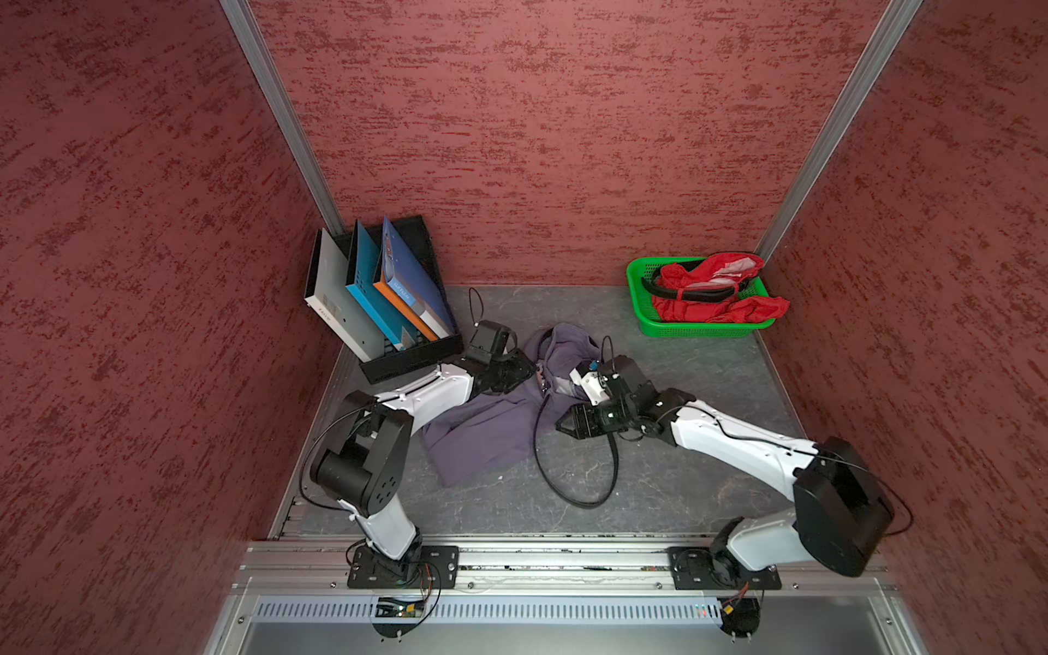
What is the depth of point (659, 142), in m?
0.907
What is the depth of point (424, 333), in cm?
98.0
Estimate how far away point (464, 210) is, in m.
1.055
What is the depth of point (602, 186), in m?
0.995
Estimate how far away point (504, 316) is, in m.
1.158
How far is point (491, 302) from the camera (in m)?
1.199
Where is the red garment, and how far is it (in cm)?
(668, 275), 119.3 cm
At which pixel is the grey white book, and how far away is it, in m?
(327, 295), 0.827 m
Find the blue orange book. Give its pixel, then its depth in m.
(403, 284), 0.844 m
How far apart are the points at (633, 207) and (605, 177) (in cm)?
12.4
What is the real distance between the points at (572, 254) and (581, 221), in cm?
11.7
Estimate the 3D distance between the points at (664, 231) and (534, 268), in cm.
39.1
